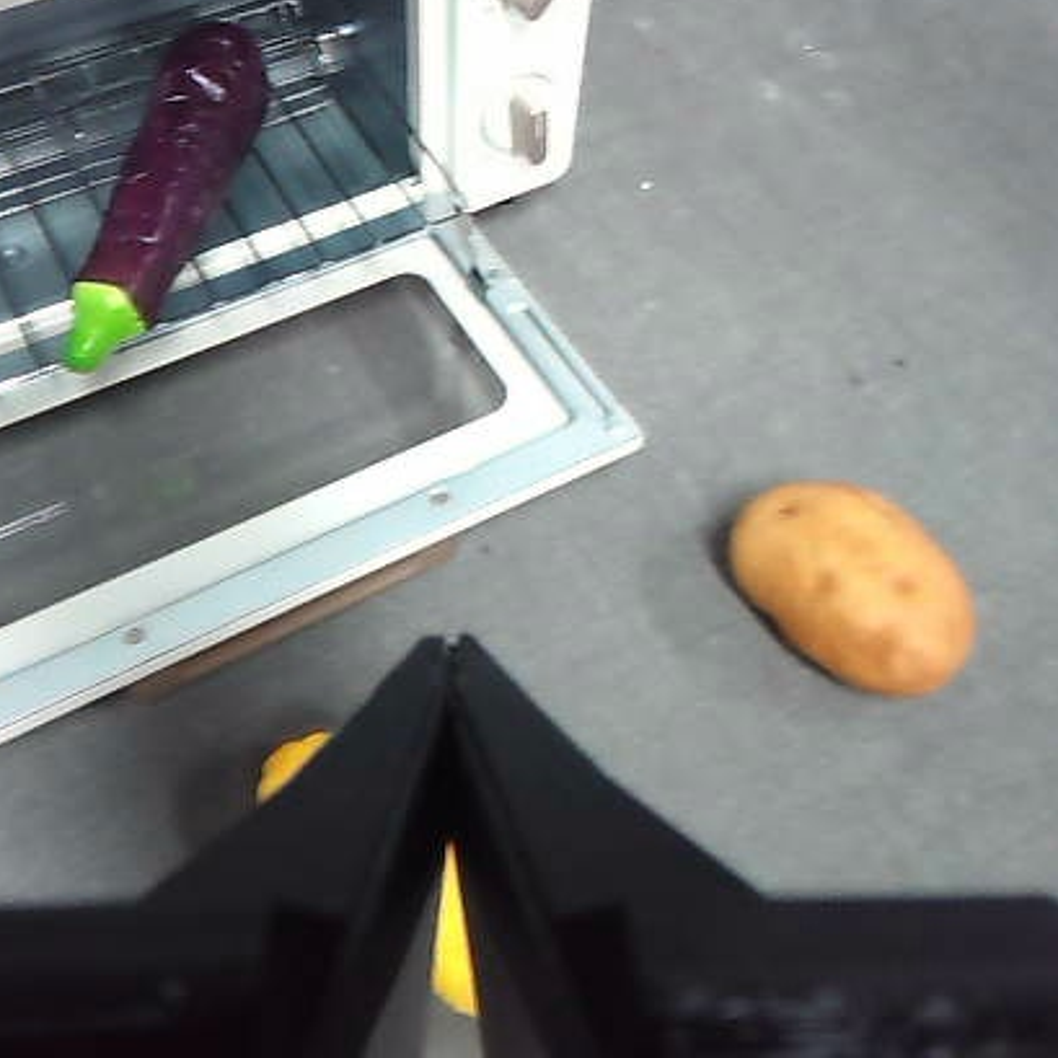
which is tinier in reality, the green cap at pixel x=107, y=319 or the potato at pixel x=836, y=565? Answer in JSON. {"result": "green cap"}
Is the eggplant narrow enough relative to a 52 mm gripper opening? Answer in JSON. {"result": true}
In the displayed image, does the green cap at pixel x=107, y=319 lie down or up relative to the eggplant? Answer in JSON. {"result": "down"}
